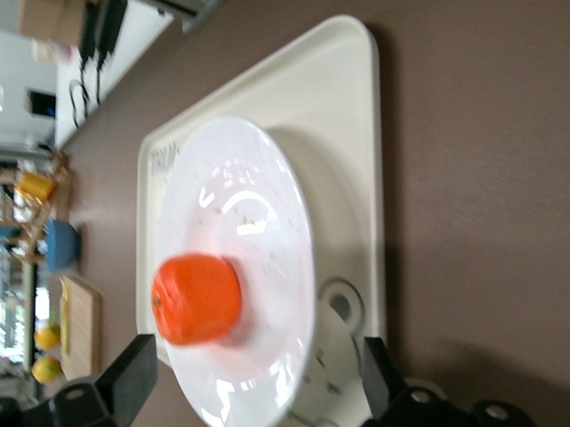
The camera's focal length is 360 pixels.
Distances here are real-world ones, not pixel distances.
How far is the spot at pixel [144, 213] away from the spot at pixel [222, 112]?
222 mm
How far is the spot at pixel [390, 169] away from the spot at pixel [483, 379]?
107 mm
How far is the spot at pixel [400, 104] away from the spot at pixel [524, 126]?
62 mm
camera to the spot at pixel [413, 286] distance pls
179 mm
